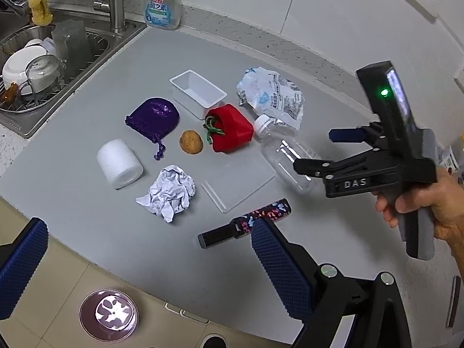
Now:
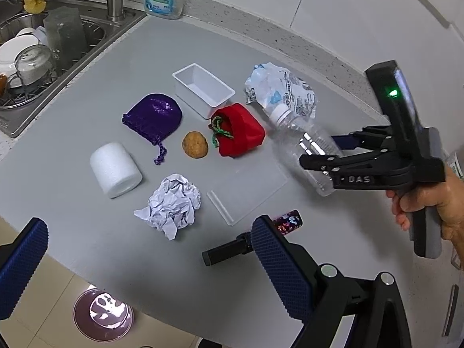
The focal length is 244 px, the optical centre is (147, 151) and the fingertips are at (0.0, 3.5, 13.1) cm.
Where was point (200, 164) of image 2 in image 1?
[195, 158]
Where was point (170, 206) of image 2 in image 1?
[167, 192]
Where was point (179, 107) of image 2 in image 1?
[176, 109]
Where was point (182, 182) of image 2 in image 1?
[178, 172]
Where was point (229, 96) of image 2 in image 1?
[221, 97]
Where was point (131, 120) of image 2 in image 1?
[133, 121]
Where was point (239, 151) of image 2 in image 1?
[231, 146]
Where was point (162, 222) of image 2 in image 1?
[161, 206]
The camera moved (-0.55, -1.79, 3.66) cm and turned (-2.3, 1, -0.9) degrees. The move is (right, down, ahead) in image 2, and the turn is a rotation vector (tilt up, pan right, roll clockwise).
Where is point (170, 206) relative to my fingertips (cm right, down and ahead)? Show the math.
Match in image 1: (167, 192)
Lens distortion: small
Without the rotation = (167, 192) rotated by (2.3, -1, 0.9) degrees = (162, 182)
Disparity in y = 182 - 206 = -24 px
Pixels from centre = 182 - 151 = 31 px
Depth = (focal length · move down - pixels from centre · move ahead) / disparity = (244 · (-1.79) - 31 · 3.66) / (-24) = (-436.76 - 113.46) / (-24) = -550.22 / (-24) = 22.9 cm
Right of the camera = (x - centre x) · depth / focal length = (170 - 147) · 22.9 / 244 = 2.2 cm
Down from the camera = (y - centre y) · depth / focal length = (206 - 151) · 22.9 / 244 = 5.2 cm
Offset = (right, down, depth) - fingertips = (2.2, 5.2, 22.9) - (0.0, 3.5, 13.1) = (2.2, 1.7, 9.8) cm
Is that point where the fingertips would close? no
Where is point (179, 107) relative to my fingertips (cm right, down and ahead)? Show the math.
Match in image 1: (176, 109)
Lens distortion: small
Without the rotation = (176, 109) rotated by (2.3, -1, 0.9) degrees = (173, 99)
Disparity in y = 99 - 107 = -8 px, too small to triangulate
Estimated depth ≈ 32.9 cm
Right of the camera = (x - centre x) · depth / focal length = (179 - 147) · 32.9 / 244 = 4.3 cm
Down from the camera = (y - centre y) · depth / focal length = (107 - 151) · 32.9 / 244 = -5.9 cm
Offset = (right, down, depth) - fingertips = (4.3, -5.9, 32.9) - (0.0, 3.5, 13.1) = (4.3, -9.4, 19.8) cm
Is that point where the fingertips would close? no
